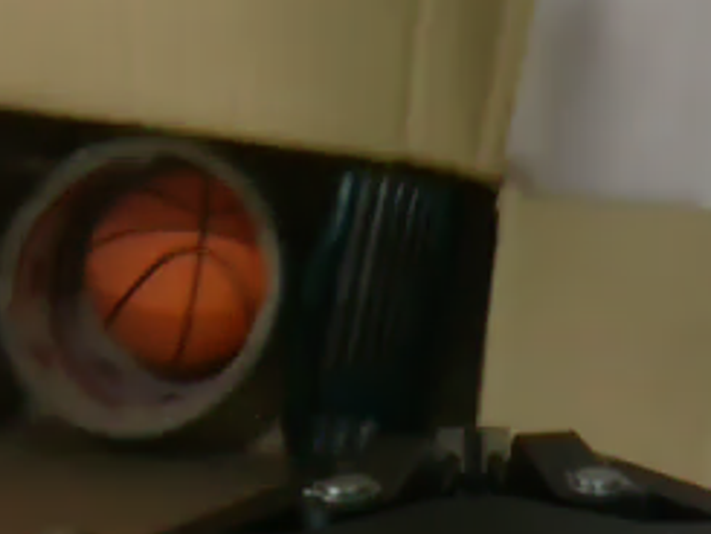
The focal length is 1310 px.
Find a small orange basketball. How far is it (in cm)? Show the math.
Position in the image: (175, 248)
Endpoints: (114, 204), (245, 335)
Size in pixels = sqrt((245 - 114)^2 + (335 - 204)^2) = 185 px
True size ≈ 5.7 cm
Depth = focal length * true size / size in pixels = 1310 * 5.7 / 185 = 40.4 cm
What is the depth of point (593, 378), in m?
0.302
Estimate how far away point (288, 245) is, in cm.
38.9
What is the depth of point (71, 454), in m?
0.409
